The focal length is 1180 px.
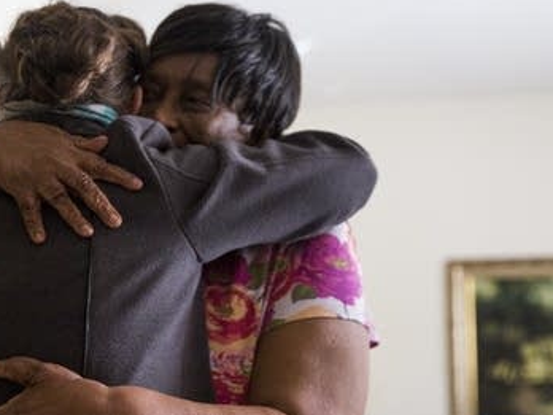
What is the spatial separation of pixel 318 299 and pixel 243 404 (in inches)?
5.2

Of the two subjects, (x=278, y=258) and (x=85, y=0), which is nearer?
(x=278, y=258)

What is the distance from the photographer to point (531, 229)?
592 cm

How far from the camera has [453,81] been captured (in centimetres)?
587

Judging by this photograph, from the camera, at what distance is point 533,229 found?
5.92 metres

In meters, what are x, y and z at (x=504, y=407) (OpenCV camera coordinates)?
(1.11, 0.97, 5.77)

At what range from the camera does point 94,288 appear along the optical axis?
1055mm

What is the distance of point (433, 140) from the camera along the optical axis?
6.10 meters

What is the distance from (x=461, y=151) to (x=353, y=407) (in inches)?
197

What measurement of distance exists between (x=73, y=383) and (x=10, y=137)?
0.29 meters

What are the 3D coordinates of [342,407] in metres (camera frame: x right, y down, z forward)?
(0.06, 0.19, 1.14)

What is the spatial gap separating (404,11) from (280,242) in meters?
3.73

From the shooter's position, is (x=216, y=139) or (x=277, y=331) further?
(x=216, y=139)

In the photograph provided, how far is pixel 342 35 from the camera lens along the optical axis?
5.16 metres

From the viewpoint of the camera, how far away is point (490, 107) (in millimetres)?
6073

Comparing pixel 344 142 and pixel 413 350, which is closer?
pixel 344 142

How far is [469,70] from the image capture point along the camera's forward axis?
568 cm

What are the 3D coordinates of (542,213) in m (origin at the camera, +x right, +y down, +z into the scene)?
(1.32, 0.03, 5.93)

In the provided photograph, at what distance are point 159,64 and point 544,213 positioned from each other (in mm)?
4707

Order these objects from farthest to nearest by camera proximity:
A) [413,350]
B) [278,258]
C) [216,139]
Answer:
[413,350], [216,139], [278,258]

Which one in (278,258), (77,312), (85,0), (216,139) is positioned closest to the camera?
(77,312)

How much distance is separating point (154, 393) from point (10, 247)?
197 millimetres

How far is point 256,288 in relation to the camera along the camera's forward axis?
1236 mm
